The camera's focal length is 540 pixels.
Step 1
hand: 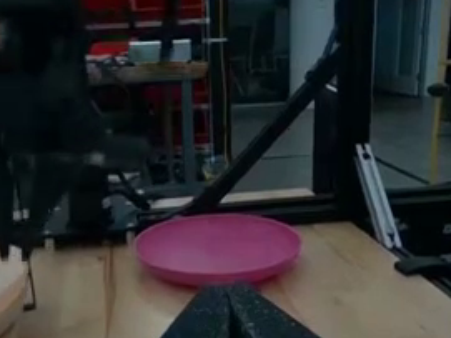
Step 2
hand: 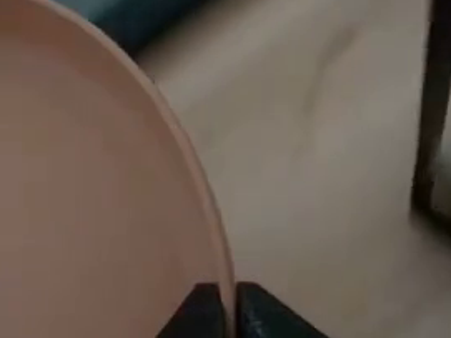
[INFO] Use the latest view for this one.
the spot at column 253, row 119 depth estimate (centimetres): 25
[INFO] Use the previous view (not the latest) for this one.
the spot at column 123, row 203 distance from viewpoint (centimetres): 82
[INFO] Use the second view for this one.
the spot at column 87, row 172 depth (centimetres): 13
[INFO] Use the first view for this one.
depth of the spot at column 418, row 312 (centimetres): 53
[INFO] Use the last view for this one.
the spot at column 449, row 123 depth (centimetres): 22
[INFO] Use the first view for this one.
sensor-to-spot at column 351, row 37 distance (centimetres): 76
